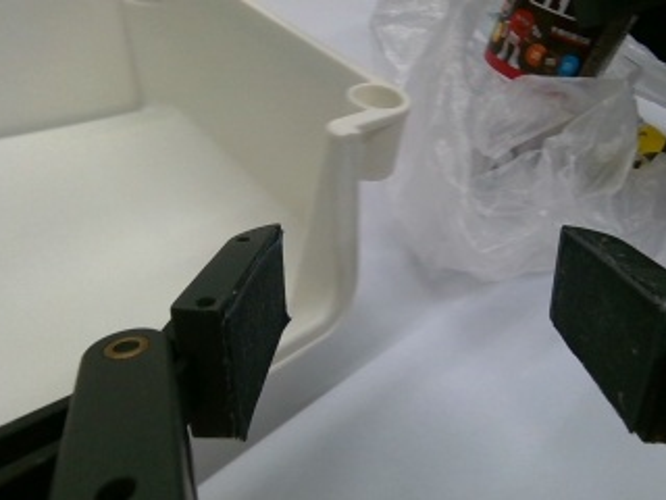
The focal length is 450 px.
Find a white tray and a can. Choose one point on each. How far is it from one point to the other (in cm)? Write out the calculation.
White tray: at (152, 126), depth: about 24.3 cm
Can: at (542, 44), depth: about 22.1 cm
Gap across the image: about 20.5 cm
Depth gap = 24.3 - 22.1 = 2.2 cm
Total distance = sqrt(gap across the image^2 + depth gap^2) = sqrt(20.5^2 + 2.2^2) = 20.6 cm
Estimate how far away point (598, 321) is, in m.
0.087
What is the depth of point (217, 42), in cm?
19.9
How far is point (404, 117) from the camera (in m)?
0.133
